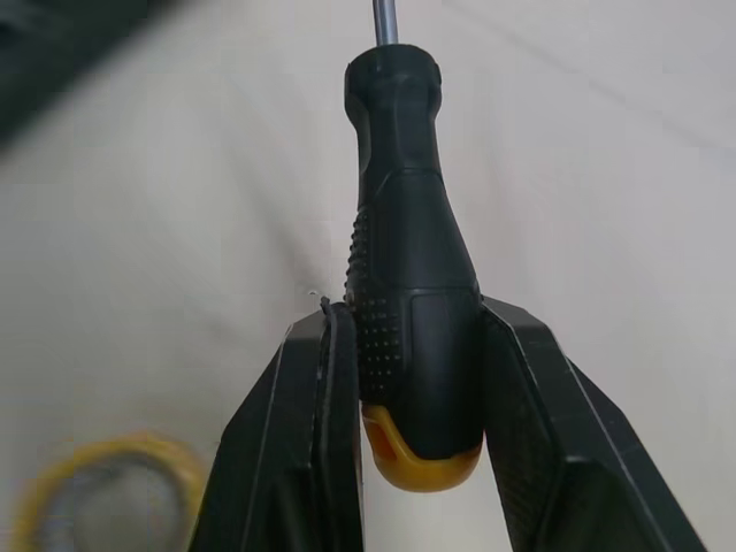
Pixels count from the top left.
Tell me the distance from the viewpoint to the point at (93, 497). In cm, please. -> About 11.8 centimetres
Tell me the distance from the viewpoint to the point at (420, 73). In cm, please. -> About 9.0 centimetres
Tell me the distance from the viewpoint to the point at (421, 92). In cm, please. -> About 9.0 centimetres
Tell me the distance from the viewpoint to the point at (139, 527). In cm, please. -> About 11.9 centimetres
